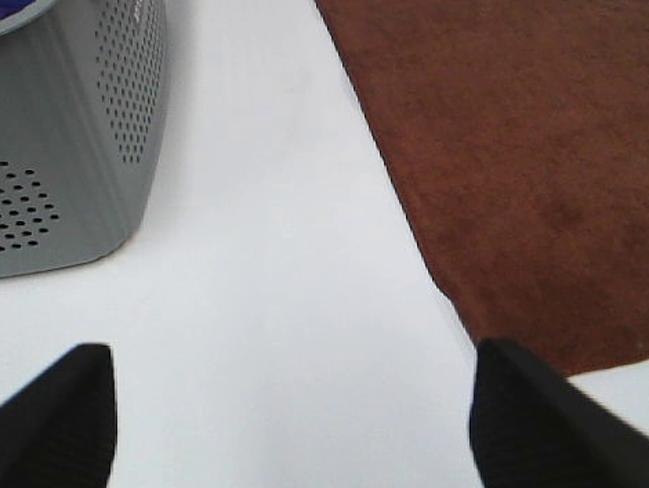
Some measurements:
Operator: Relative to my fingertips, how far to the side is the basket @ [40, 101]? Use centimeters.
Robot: 12.7 cm left.
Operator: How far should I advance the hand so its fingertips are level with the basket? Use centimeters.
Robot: ~25.3 cm.
